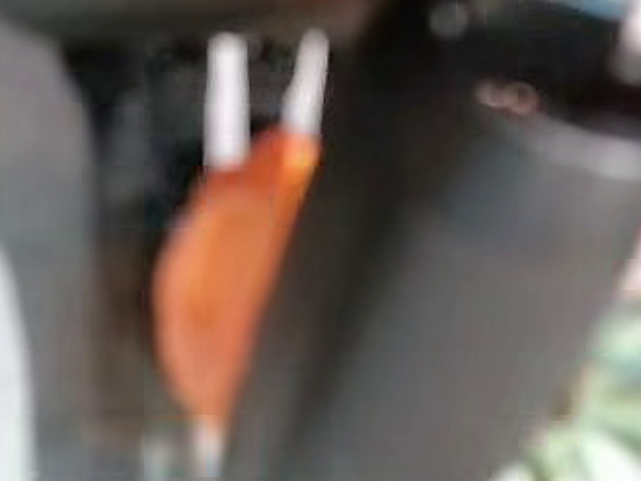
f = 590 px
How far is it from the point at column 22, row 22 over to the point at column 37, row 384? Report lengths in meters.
Close to 0.121 meters.
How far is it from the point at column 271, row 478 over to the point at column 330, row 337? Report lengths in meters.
Close to 0.021 meters.
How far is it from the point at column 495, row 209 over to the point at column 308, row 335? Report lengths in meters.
Close to 0.024 meters.
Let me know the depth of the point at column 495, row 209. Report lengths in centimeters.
About 5.1 centimeters.
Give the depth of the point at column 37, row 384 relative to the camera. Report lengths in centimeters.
It's roughly 16.1 centimeters from the lens.
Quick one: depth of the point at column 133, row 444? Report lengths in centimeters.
It's 17.4 centimeters away.
